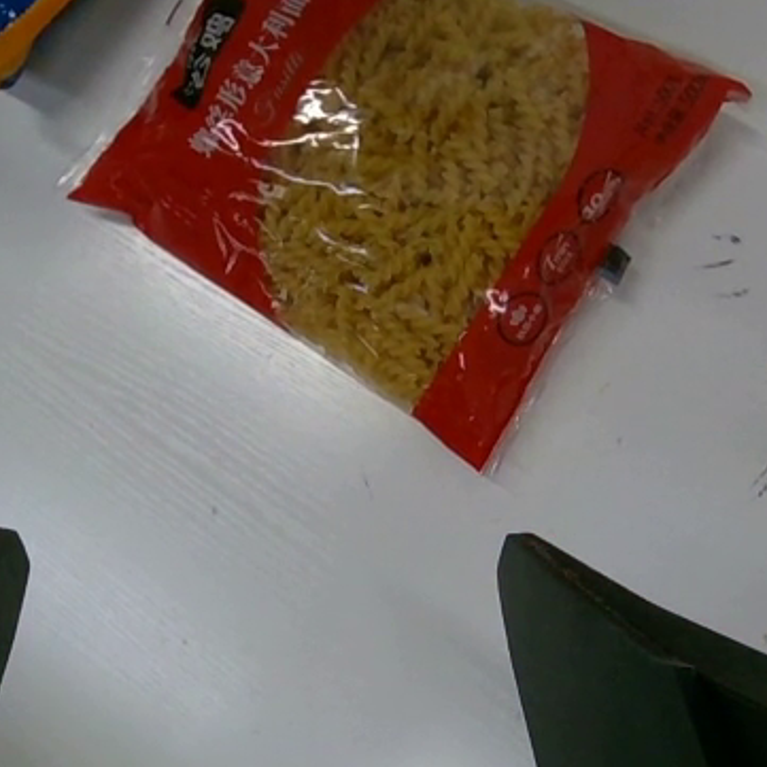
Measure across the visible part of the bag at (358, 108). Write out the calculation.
True span ≈ 19.6 cm
Edges: (204, 5), (596, 267)
Apparent span = sqrt((596 - 204)^2 + (267 - 5)^2) = 471 px
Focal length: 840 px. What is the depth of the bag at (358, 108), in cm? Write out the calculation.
Distance from the camera = focal length * true span / apparent span = 840 * 19.6 / 471 = 35.0 cm
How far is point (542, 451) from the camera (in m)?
0.353
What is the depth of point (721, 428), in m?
0.336
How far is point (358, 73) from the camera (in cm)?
32.9
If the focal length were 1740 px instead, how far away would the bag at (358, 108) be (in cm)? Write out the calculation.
Distance from the camera = focal length * true span / apparent span = 1740 * 19.6 / 471 = 72.4 cm
